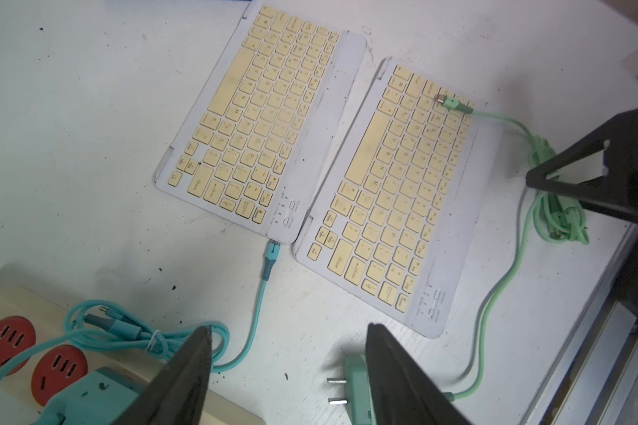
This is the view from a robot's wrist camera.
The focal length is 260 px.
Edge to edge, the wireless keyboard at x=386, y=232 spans 149 millimetres.
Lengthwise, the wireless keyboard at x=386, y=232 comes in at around 216 millimetres.
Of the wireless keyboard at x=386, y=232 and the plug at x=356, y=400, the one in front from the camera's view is the plug.
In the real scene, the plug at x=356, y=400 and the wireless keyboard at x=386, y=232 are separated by 130 millimetres, point to point.
